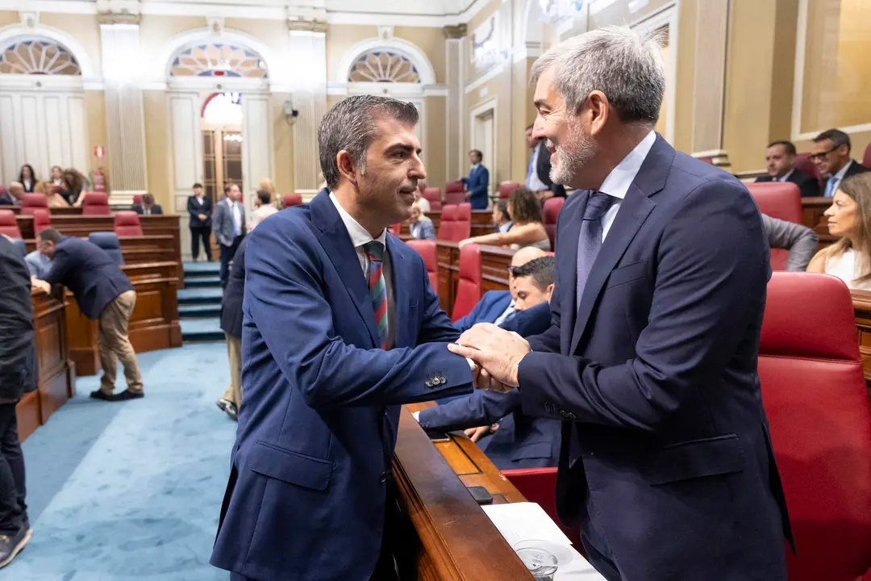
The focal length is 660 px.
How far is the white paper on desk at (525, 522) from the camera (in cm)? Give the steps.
Edge pixels: (481, 507), (571, 543)
Physical size ~ 18.1 cm
Apparent size = sqrt((571 - 481)**2 + (543 - 507)**2) = 97 px
Depth = focal length * physical size / apparent size = 660 * 18.1 / 97 = 123.2 cm
